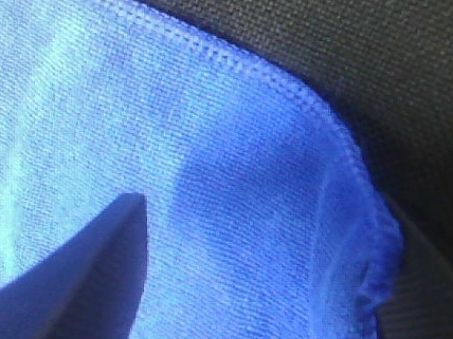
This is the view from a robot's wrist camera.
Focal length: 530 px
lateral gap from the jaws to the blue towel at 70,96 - left by 4.8 cm
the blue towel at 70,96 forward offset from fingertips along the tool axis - 2.6 cm
